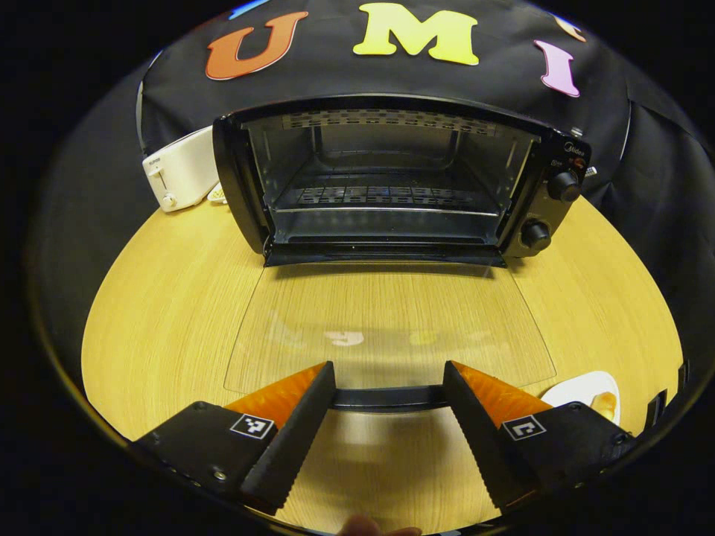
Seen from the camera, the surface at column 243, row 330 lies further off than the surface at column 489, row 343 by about 0.03 m.
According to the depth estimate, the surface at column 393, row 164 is 0.33 m from the camera.
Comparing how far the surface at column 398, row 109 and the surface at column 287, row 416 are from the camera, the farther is the surface at column 398, row 109.
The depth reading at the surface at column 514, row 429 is 0.05 m.
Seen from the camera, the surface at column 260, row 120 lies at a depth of 0.14 m.
